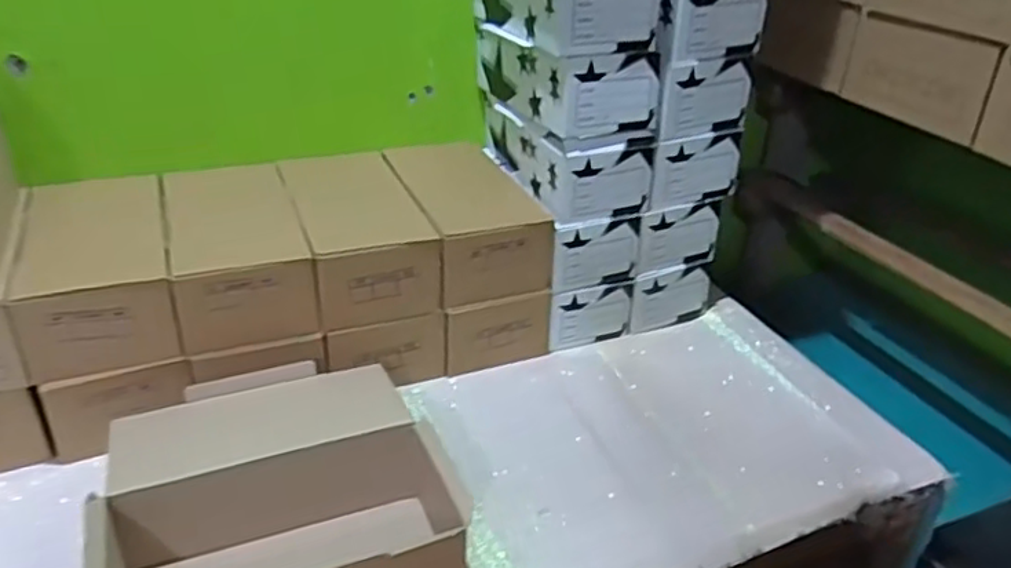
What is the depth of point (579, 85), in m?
0.916
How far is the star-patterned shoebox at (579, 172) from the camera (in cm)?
101.5
